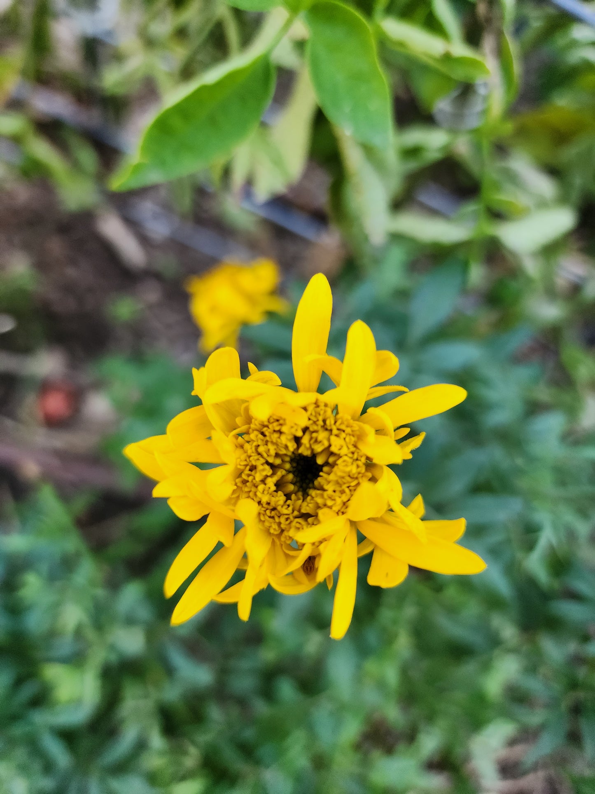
**How far is the green leaf near 201,122 from me, looking through this camera?**
14.2 centimeters.

**I want to know how far the yellow petal near 423,551 is from the camera.**
12.2 centimeters.

